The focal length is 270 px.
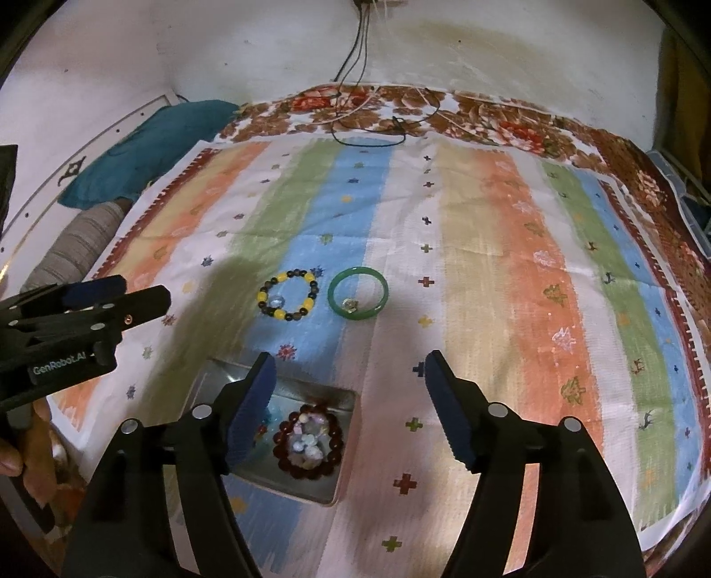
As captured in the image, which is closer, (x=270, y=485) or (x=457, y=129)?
(x=270, y=485)

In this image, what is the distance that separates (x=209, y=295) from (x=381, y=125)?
631 mm

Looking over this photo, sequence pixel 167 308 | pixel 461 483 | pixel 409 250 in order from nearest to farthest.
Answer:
pixel 167 308, pixel 461 483, pixel 409 250

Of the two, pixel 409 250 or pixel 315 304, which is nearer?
pixel 315 304

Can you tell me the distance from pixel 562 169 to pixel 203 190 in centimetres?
90.1

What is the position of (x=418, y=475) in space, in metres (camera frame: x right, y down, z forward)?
(0.055, 0.159, 0.193)

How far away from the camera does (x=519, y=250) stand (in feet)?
1.143

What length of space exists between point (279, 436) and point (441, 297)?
0.232m

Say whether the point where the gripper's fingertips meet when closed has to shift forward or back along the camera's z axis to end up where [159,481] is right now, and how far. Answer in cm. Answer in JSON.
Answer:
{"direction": "back", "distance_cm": 7.8}

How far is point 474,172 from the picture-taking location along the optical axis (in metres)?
0.493

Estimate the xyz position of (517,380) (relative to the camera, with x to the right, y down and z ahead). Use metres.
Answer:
(0.171, 0.094, 0.240)

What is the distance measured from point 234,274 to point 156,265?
186 millimetres

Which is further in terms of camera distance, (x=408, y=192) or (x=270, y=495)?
(x=408, y=192)

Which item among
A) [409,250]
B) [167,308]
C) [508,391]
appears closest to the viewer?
[167,308]

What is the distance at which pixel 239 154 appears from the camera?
639 mm

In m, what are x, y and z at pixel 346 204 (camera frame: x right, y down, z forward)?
(-0.014, -0.145, 0.444)

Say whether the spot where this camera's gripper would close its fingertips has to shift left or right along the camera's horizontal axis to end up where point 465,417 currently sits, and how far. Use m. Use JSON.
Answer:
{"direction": "right", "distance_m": 0.034}

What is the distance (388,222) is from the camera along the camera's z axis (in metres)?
0.396

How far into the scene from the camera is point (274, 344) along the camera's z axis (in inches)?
11.56

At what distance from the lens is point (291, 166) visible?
1.801 ft

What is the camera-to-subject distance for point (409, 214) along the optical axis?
40.2 cm

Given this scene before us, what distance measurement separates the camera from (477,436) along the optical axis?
69 mm

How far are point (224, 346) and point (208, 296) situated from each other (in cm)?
9.0

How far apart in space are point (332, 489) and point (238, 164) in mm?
696

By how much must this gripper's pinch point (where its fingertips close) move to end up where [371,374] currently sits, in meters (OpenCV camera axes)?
(0.015, 0.047, 0.135)

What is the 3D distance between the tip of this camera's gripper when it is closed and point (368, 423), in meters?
0.135

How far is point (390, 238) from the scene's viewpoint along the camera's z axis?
37.7cm
